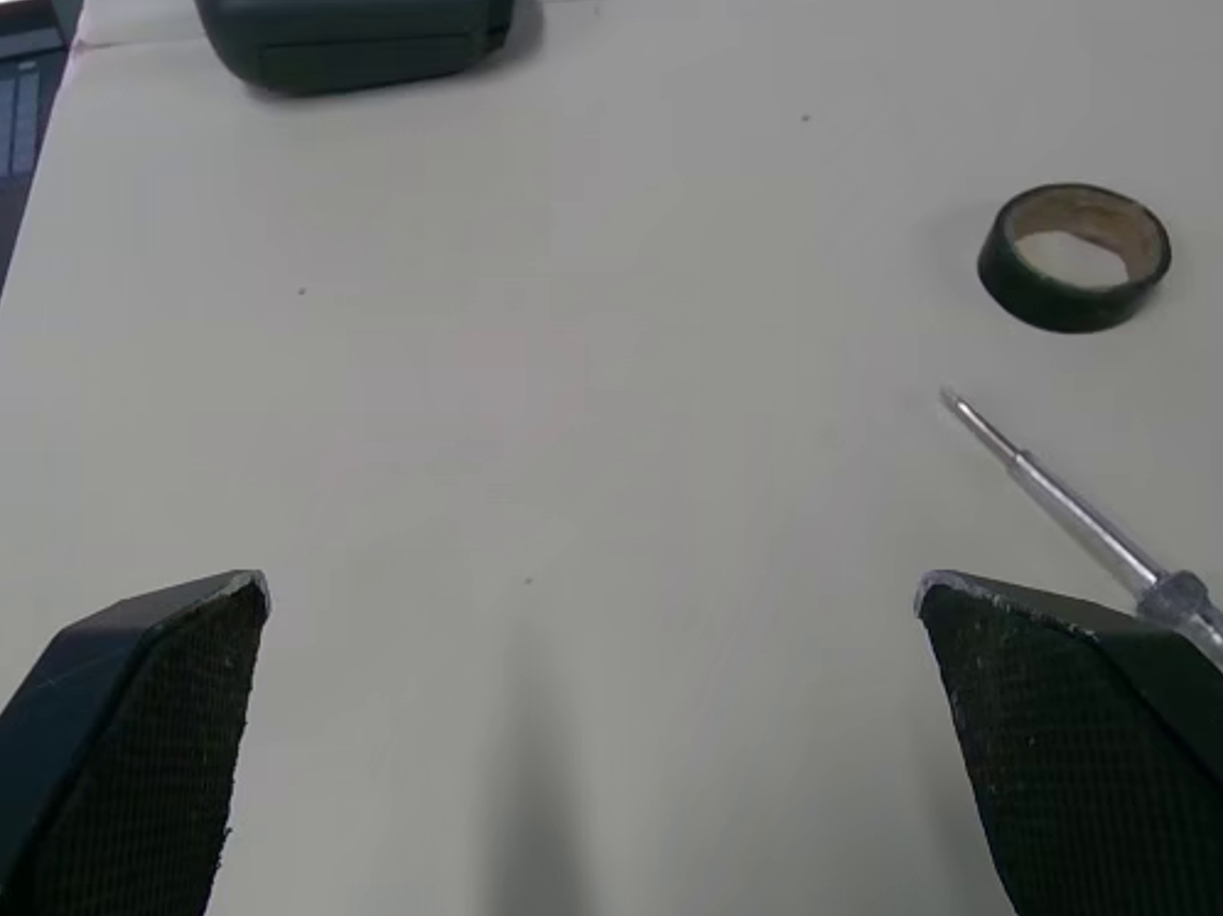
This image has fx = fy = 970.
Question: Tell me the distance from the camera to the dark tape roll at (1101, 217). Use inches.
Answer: 9

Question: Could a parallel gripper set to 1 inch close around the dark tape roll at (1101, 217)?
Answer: no

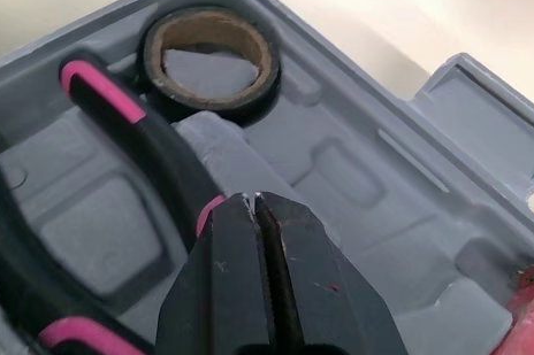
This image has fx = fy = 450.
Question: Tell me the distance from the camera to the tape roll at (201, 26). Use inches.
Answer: 5

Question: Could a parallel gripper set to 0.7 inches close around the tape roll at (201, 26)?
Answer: no

